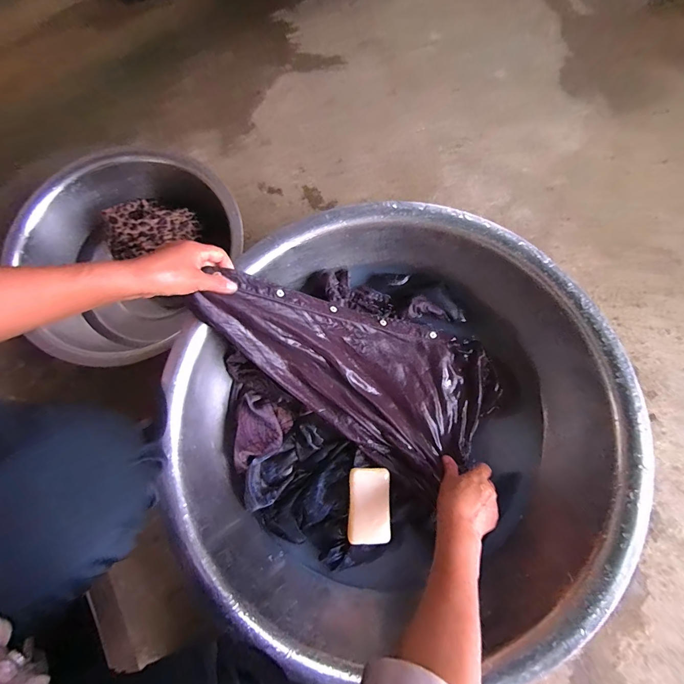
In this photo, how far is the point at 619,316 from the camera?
67.9cm

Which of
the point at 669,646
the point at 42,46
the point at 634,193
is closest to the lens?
the point at 669,646

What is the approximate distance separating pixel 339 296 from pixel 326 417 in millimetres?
209

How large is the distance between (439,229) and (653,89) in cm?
77.0

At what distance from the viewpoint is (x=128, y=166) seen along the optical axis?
651 mm

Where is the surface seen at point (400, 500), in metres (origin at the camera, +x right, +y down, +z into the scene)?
(0.093, 0.253, 0.537)

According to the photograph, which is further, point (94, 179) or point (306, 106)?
point (306, 106)

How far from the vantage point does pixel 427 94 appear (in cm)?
82.0

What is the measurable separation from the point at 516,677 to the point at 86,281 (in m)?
0.651

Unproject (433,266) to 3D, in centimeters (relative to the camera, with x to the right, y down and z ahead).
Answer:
(16.3, -13.5, 60.1)

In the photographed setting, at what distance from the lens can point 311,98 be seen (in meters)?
0.820

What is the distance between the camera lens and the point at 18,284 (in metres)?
0.317

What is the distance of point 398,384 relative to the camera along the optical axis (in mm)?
565

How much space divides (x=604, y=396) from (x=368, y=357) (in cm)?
34.3

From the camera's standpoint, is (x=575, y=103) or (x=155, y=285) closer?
(x=155, y=285)

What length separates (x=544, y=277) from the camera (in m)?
0.513

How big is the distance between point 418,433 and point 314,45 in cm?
98.1

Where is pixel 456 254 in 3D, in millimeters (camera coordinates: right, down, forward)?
(194, -148, 570)

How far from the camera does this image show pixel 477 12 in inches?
34.06

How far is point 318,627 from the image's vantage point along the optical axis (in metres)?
0.456

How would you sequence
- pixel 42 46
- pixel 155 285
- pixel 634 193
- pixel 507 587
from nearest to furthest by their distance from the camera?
1. pixel 155 285
2. pixel 507 587
3. pixel 634 193
4. pixel 42 46

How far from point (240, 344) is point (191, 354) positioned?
72 mm

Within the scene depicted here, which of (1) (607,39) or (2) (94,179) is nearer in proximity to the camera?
(2) (94,179)
